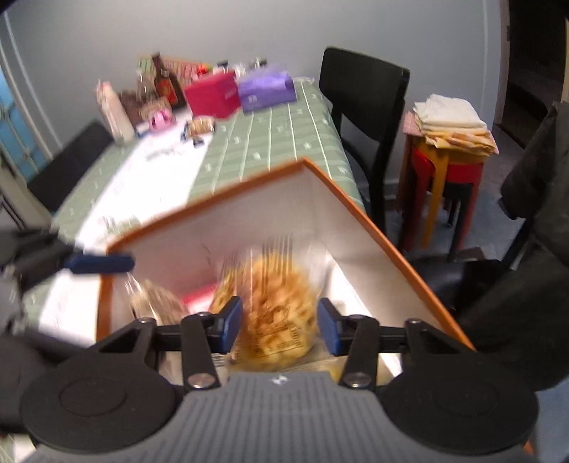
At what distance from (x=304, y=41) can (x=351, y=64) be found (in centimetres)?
33.2

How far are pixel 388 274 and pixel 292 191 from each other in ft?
0.428

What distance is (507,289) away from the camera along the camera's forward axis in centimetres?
32.2

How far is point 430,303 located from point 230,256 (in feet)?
0.691

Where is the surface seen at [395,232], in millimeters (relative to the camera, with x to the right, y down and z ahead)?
(540, -34, 1169)

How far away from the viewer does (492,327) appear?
346mm

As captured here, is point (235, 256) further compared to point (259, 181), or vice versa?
point (235, 256)

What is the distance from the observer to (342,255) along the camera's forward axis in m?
0.258

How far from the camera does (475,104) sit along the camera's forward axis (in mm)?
845

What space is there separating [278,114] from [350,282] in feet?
1.640

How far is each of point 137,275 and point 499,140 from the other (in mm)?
2556

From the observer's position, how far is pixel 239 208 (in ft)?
0.825

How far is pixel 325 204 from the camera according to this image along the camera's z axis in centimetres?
24.1

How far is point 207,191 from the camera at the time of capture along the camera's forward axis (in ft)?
1.457

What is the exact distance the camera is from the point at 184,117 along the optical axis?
790 mm

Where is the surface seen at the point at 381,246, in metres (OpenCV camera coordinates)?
(0.065, 0.004, 0.164)

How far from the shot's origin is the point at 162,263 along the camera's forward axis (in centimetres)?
25.8

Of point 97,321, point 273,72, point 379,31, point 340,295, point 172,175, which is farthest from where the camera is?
point 379,31

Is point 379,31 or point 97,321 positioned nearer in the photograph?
point 97,321

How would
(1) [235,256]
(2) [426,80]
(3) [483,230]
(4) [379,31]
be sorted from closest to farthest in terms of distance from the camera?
(1) [235,256] < (4) [379,31] < (2) [426,80] < (3) [483,230]

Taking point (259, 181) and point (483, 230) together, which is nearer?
point (259, 181)

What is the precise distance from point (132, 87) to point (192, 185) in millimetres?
757

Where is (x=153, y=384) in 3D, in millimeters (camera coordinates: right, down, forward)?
(-30, 34, 51)
